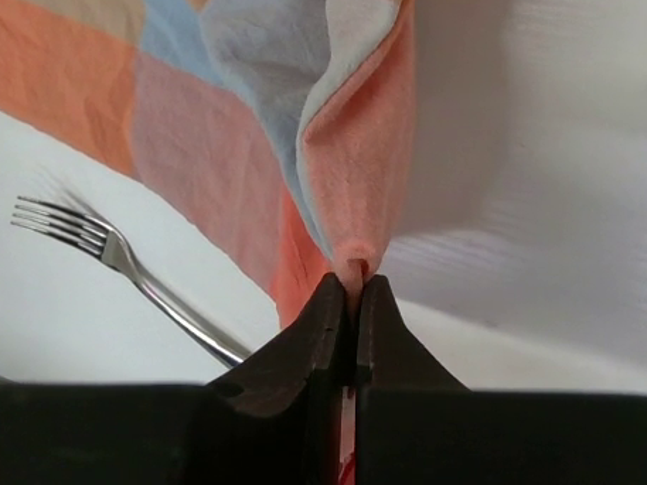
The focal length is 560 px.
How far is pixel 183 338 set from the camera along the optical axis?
0.321m

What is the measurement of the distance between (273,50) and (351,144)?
73 millimetres

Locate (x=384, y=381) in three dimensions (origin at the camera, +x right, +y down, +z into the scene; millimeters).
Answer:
(9, 20, 80)

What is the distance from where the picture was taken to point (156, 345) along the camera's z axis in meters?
0.335

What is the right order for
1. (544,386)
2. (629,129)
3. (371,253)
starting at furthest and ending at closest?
(544,386)
(629,129)
(371,253)

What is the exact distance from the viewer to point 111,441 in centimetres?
3.3

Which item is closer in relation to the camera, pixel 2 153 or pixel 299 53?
pixel 299 53

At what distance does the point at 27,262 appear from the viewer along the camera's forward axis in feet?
1.166

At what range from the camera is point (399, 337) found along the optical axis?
0.324 feet

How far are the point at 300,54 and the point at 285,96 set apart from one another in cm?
1.6

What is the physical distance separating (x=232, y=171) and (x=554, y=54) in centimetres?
13.8

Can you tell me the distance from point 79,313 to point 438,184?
0.248 meters

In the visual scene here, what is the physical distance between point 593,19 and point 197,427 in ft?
0.568

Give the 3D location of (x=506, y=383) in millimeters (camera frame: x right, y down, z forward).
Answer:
(80, 62, 239)

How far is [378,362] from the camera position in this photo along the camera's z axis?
87 millimetres

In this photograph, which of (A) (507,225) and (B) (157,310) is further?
(B) (157,310)

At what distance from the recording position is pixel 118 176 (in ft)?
0.946

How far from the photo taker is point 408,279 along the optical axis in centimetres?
23.8

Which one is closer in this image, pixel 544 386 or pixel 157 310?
pixel 544 386

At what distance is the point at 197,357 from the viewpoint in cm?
32.2

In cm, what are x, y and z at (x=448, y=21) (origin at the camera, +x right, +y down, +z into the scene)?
(4.2, -7.5, 18.2)

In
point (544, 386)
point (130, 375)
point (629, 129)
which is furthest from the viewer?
point (130, 375)
